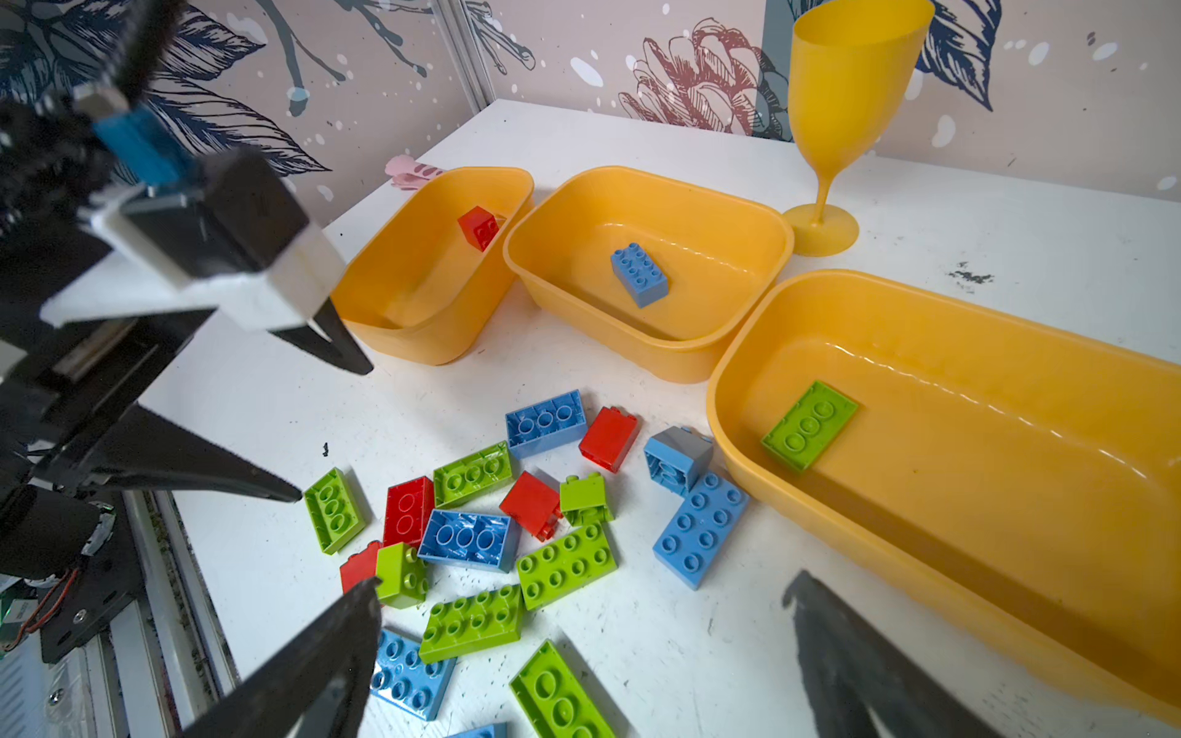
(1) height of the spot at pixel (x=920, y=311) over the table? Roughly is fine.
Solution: Approx. 0.06 m.
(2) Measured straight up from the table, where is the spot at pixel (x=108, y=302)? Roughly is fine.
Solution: Approx. 0.23 m.
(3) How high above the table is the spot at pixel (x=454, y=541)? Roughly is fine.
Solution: Approx. 0.02 m.
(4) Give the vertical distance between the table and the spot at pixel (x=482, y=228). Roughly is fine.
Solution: Approx. 0.03 m.
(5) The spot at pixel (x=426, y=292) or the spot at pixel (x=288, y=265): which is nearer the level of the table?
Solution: The spot at pixel (x=426, y=292).
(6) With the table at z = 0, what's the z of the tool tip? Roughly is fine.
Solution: Approx. 0.19 m.
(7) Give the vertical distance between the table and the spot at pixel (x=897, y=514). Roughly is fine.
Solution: Approx. 0.00 m.
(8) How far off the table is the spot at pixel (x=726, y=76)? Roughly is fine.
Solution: Approx. 0.05 m.
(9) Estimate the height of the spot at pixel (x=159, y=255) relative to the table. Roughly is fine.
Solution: Approx. 0.25 m.
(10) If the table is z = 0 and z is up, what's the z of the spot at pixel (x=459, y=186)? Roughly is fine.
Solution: Approx. 0.05 m.
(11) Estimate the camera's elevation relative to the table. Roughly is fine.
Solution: Approx. 0.30 m.
